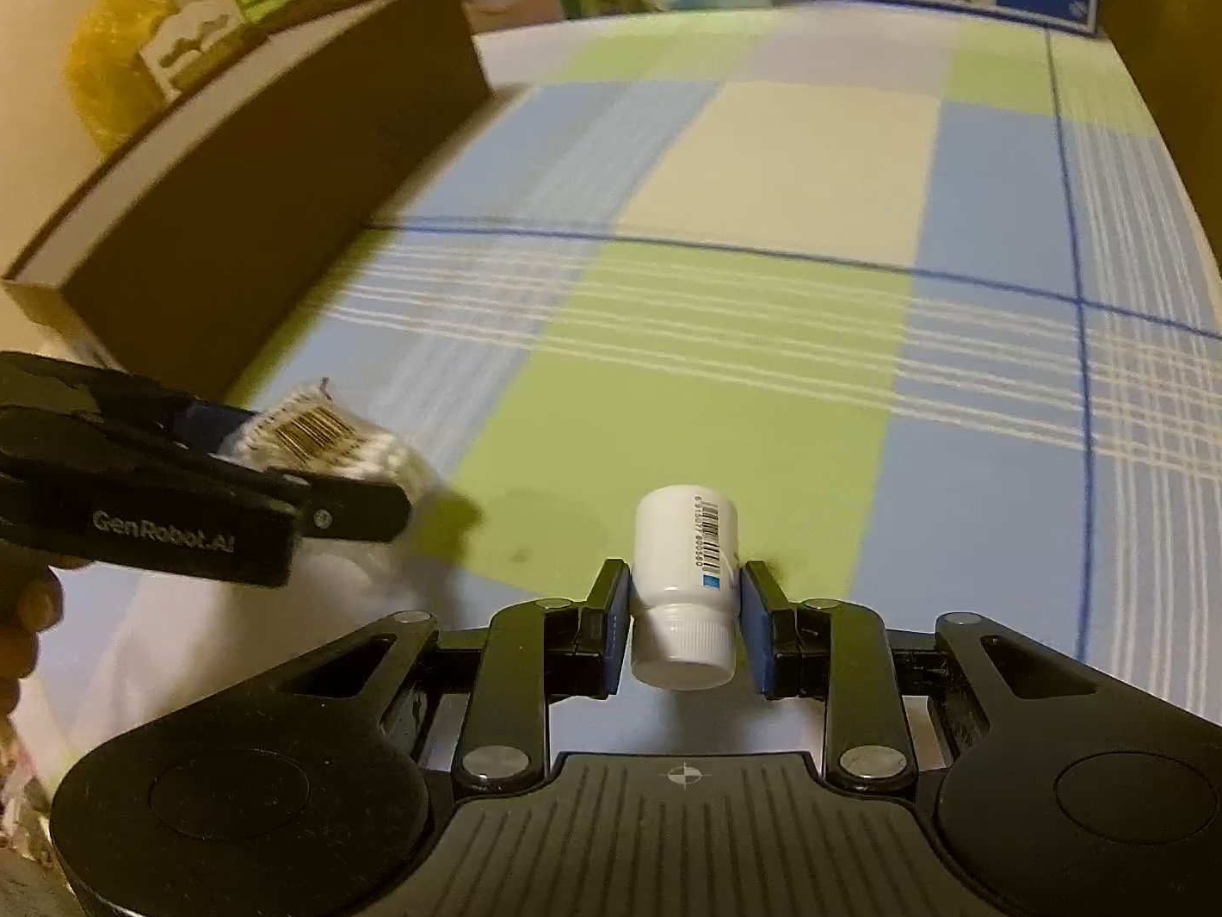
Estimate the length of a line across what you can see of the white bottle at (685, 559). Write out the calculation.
True size ≈ 4.5 cm
Endpoints: (685, 485), (685, 690)
Apparent size = 690 - 485 = 205 px
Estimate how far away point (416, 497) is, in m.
0.188
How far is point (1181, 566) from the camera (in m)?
0.159
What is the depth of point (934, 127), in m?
0.319
